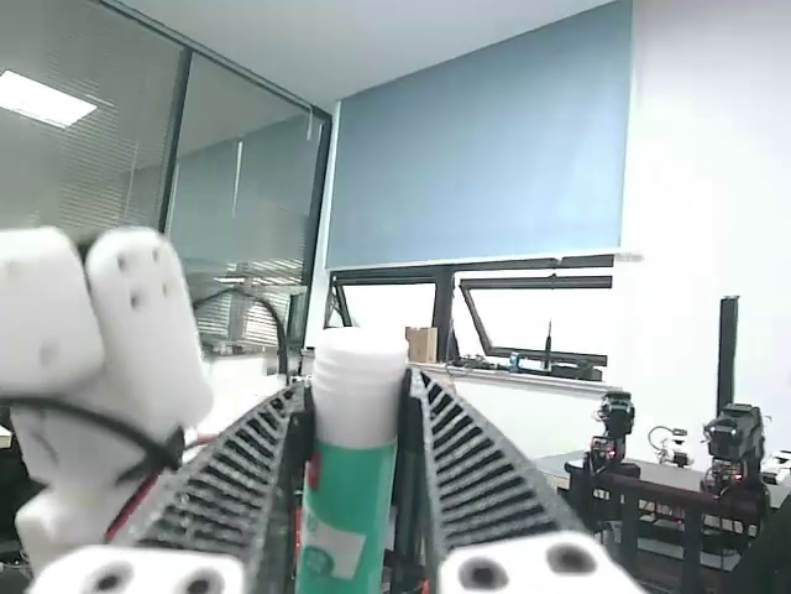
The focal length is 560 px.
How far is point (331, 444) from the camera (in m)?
0.127
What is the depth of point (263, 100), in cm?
332.8
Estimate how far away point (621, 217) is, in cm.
217.3
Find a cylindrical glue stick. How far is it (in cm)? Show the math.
Pixel: (349, 496)
Edge pixels: (311, 459), (394, 466)
Apparent size = √((394 − 311)² + (466 − 459)²) = 83 px
Actual size ≈ 1.9 cm
Depth = focal length × actual size / apparent size = 560 × 1.9 / 83 = 12.8 cm
